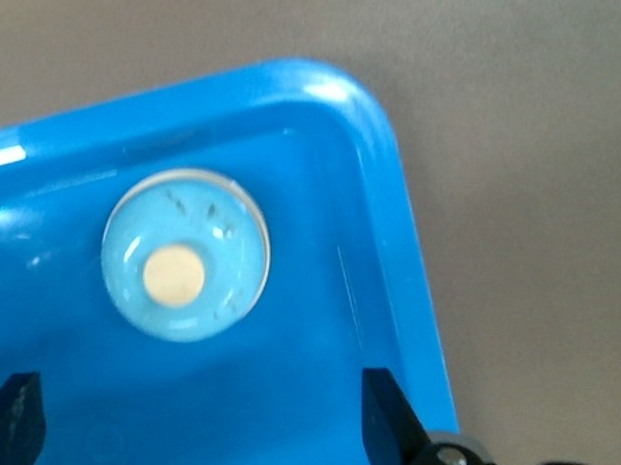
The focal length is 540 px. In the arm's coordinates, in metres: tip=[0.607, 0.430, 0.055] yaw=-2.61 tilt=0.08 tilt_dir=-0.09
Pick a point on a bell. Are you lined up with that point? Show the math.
Bell: at (185, 272)
Going straight down, the gripper lands at: (210, 346)
Offset right in the picture ≈ -0.006 m
Offset up in the picture ≈ 0.030 m
Picture right, in the arm's axes = (cos(yaw), sin(yaw)) = (cos(-2.61), sin(-2.61)) = (-0.862, -0.507)
Picture up, in the arm's axes = (-sin(yaw), cos(yaw)) = (0.507, -0.862)
Move = offset right · picture right + offset up · picture up = -0.006 · (-0.862, -0.507) + 0.030 · (0.507, -0.862) = (0.020, -0.023) m
Target = tip + move = (0.607, 0.430) + (0.020, -0.023) = (0.627, 0.407) m
Distance to move = √(0.020² + (-0.023)²) = 0.030 m
Lined up (within 0.02 m)? 0.030 ≥ 0.02, so no
